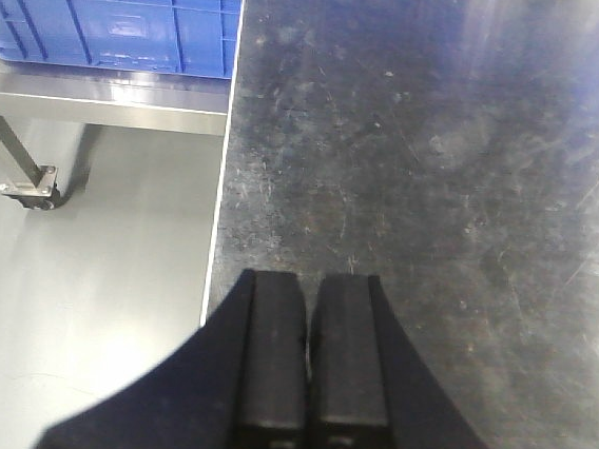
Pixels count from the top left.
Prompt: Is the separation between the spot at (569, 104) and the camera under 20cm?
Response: No.

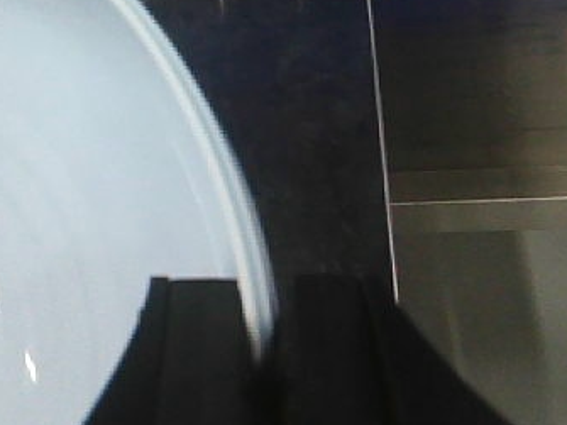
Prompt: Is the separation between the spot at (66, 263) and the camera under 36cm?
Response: Yes.

